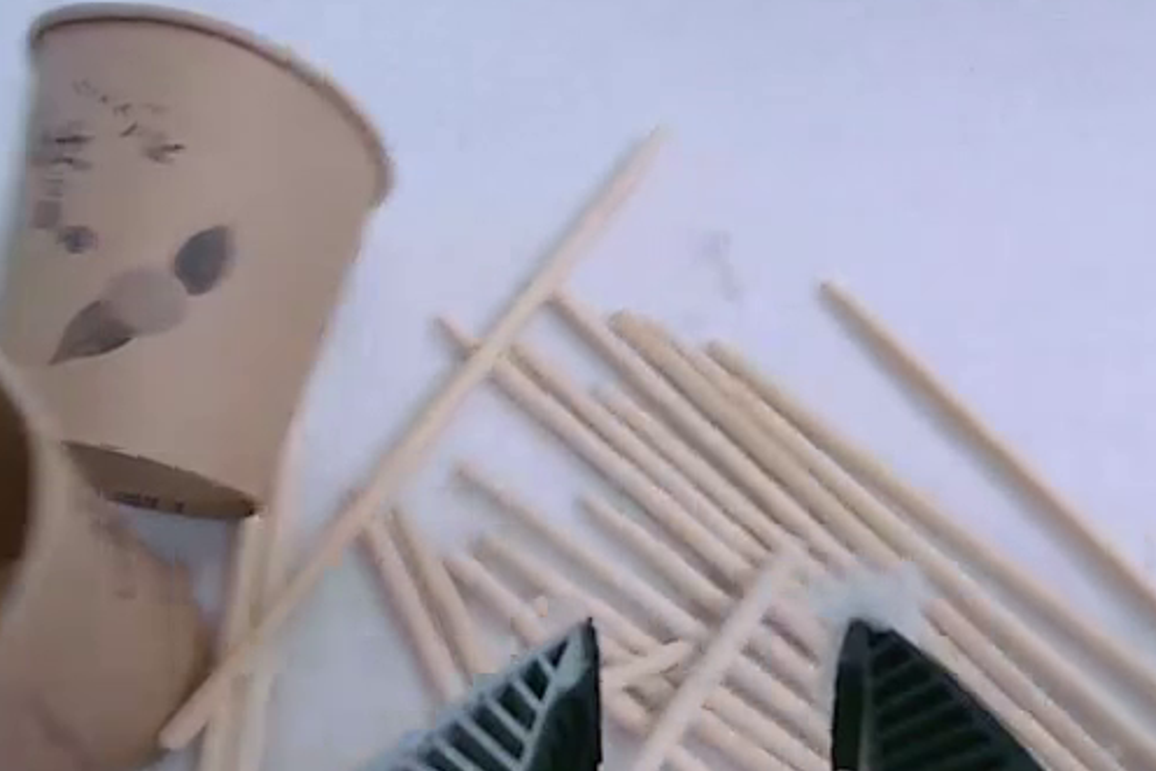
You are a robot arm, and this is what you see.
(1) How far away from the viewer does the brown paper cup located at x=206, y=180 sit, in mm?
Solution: 164 millimeters
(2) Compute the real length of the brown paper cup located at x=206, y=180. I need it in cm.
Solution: 8.1 centimeters
